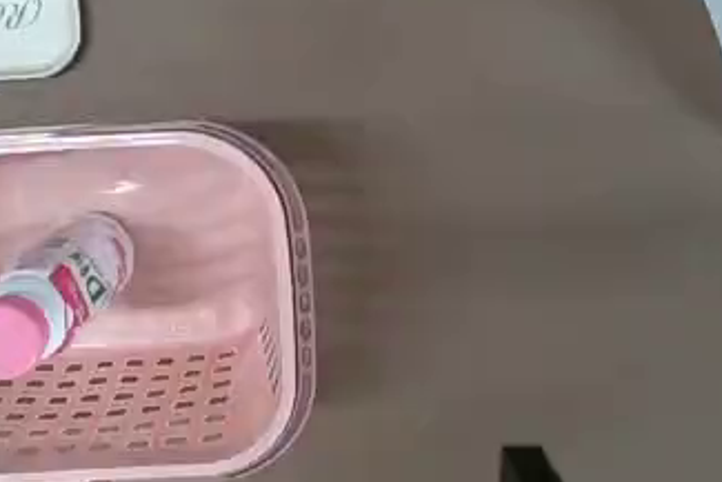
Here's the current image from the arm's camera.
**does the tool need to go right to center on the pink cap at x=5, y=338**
No.

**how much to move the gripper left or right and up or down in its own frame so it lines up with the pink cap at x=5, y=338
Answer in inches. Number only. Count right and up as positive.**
(-5.6, -2.5)

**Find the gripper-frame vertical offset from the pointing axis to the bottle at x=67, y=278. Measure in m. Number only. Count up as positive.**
-0.047

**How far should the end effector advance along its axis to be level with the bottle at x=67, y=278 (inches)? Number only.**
12.7

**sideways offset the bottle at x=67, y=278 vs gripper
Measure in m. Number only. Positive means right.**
-0.126

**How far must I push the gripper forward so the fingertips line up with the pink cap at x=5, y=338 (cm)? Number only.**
26.8

